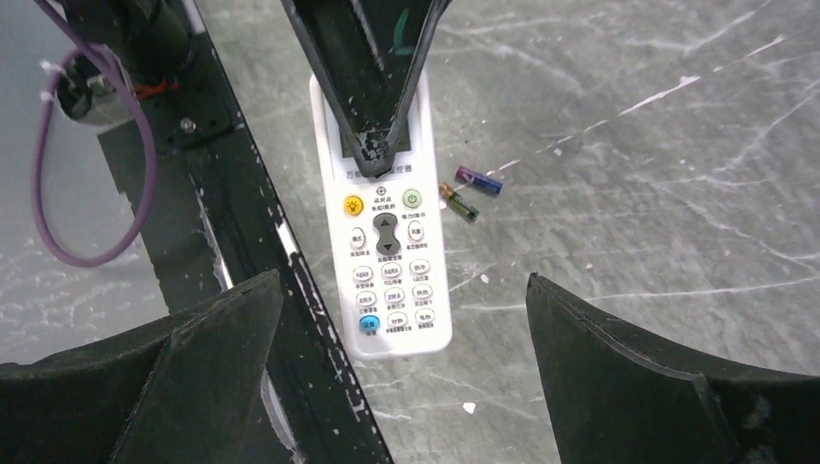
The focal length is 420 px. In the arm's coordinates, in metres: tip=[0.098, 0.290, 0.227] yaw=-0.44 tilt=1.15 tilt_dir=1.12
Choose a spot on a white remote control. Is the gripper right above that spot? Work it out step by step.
White remote control: at (383, 210)
Where the gripper would land: (404, 295)
Offset right in the image ≈ -0.009 m
Offset up in the image ≈ 0.033 m
Image right, in the arm's axes = (cos(yaw), sin(yaw)) = (cos(-0.44), sin(-0.44)) = (0.905, -0.426)
Image up, in the arm's axes = (-sin(yaw), cos(yaw)) = (0.426, 0.905)
Move = offset right · image right + offset up · image up = -0.009 · (0.905, -0.426) + 0.033 · (0.426, 0.905) = (0.006, 0.034) m
Target = tip + move = (0.098, 0.290) + (0.006, 0.034) = (0.104, 0.324) m
Distance to move = √(0.006² + 0.034²) = 0.035 m
Lined up (within 0.02 m)? 0.035 ≥ 0.02, so no
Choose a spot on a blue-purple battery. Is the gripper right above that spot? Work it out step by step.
Blue-purple battery: at (487, 184)
Where the gripper would land: (404, 295)
Offset right in the image ≈ 0.070 m
Offset up in the image ≈ 0.122 m
Image right, in the arm's axes = (cos(yaw), sin(yaw)) = (cos(-0.44), sin(-0.44)) = (0.905, -0.426)
Image up, in the arm's axes = (-sin(yaw), cos(yaw)) = (0.426, 0.905)
Move = offset right · image right + offset up · image up = 0.070 · (0.905, -0.426) + 0.122 · (0.426, 0.905) = (0.115, 0.081) m
Target = tip + move = (0.098, 0.290) + (0.115, 0.081) = (0.213, 0.371) m
Distance to move = √(0.115² + 0.081²) = 0.141 m
Lined up (within 0.02 m)? 0.141 ≥ 0.02, so no
